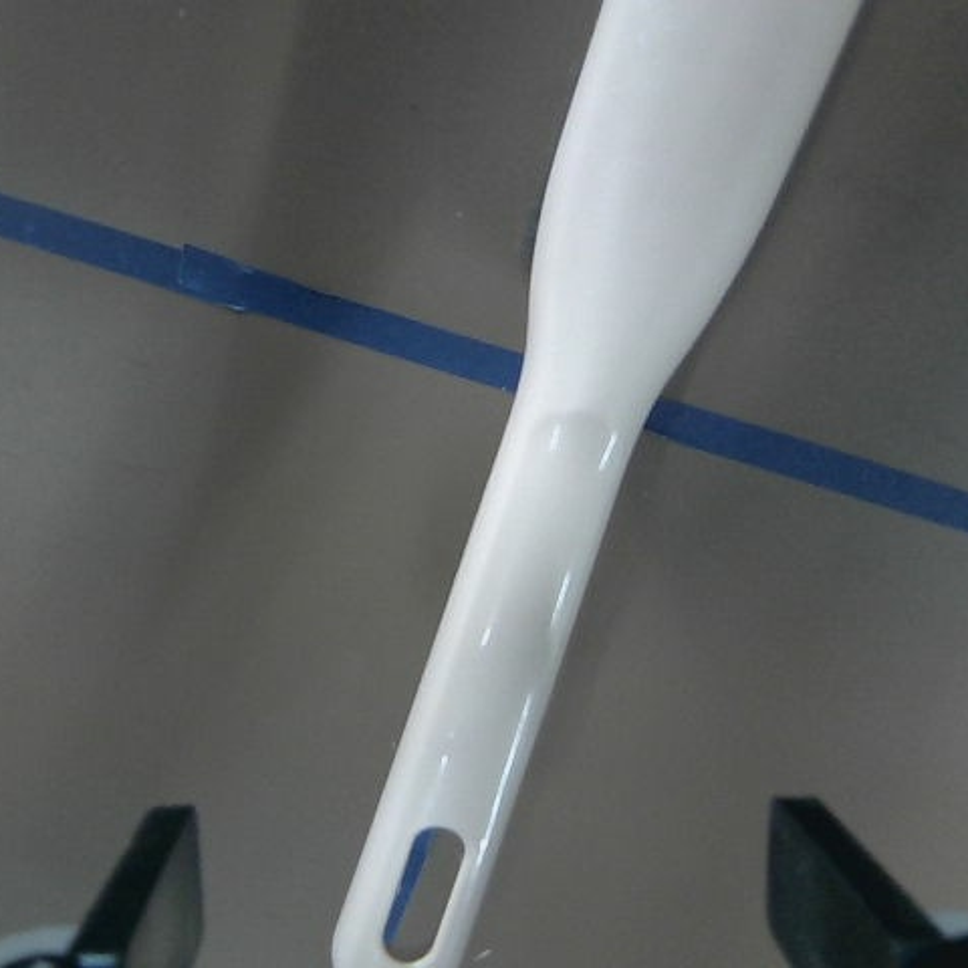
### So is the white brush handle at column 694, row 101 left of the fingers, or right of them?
Right.

